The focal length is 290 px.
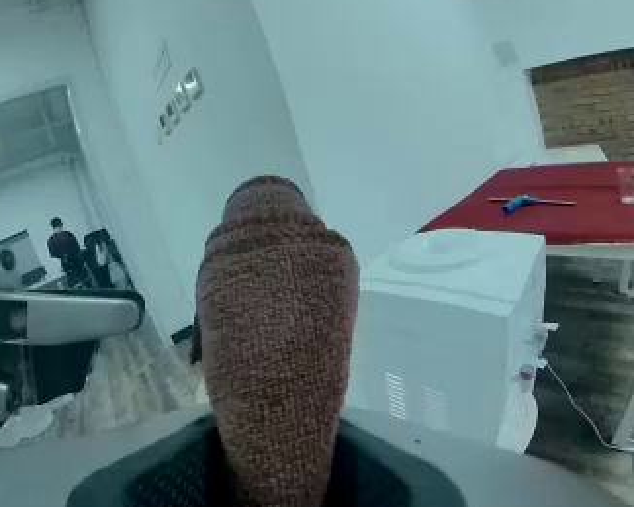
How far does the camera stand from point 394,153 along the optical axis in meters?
0.906

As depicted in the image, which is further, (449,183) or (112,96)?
(112,96)

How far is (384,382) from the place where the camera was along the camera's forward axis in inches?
21.42

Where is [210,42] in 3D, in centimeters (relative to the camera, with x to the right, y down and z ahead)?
(-28.9, -61.7, 71.0)

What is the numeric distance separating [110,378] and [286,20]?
252.9 centimetres

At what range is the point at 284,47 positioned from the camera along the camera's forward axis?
617mm

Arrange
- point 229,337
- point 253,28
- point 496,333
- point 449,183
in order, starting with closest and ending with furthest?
point 229,337
point 496,333
point 253,28
point 449,183

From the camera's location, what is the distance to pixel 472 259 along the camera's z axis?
0.442 meters

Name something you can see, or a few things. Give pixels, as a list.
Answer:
- brown cloth (274, 421)

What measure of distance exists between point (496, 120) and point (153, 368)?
2.925 m

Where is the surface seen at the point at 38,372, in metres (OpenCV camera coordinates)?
(-0.207, 0.092, 0.153)

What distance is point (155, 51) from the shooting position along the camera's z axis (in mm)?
969

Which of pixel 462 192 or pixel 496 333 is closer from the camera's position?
pixel 496 333

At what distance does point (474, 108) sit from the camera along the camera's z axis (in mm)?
1427

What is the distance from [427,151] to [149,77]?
4.061ft

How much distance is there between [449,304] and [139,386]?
2.126m

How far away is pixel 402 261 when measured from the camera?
505 millimetres

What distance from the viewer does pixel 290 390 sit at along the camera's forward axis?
0.222 feet
